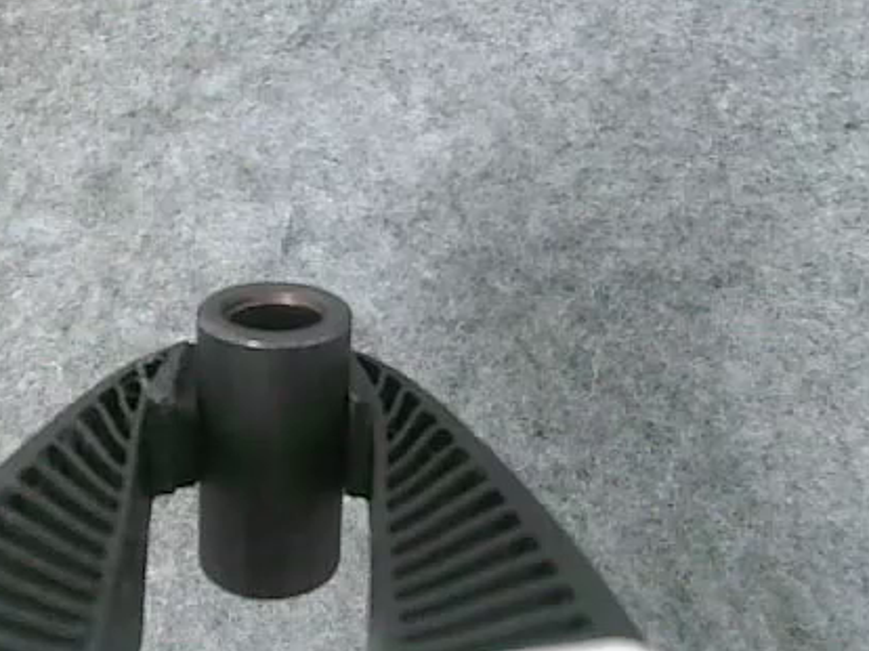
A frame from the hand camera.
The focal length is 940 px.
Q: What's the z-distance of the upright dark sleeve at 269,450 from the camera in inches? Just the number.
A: 5
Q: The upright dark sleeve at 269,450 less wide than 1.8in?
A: Yes
